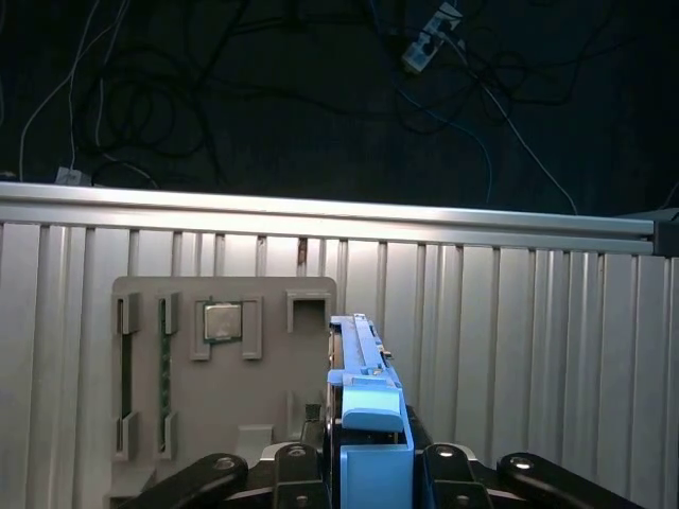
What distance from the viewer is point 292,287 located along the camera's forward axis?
1.331 ft

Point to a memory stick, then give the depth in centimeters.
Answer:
[166, 371], 37.8 centimeters

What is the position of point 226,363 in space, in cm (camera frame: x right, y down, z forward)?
(-10.6, 9.7, 39.4)

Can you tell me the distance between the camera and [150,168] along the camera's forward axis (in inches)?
47.29

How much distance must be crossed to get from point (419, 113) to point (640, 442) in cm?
106.4

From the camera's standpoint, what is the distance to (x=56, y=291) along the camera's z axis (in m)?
0.387

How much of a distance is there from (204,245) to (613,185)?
1416 millimetres

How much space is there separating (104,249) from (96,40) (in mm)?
1120

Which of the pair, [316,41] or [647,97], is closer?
[316,41]

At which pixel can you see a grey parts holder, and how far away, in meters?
[213,397], 0.393 meters

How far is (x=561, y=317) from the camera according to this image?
44.3 centimetres

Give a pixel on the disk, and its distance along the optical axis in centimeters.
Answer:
(365,419), 11.5 centimeters

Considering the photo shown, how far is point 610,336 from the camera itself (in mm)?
448

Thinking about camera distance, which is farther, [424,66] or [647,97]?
[647,97]

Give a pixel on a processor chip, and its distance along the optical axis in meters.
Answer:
(220,321), 0.388 meters

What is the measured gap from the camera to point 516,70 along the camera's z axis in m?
1.320

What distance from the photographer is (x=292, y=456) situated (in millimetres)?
108

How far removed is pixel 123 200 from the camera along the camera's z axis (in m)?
0.394

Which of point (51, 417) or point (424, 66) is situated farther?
point (424, 66)

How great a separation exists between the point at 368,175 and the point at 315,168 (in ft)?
0.530

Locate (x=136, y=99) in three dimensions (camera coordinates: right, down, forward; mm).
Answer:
(-586, -465, 1199)
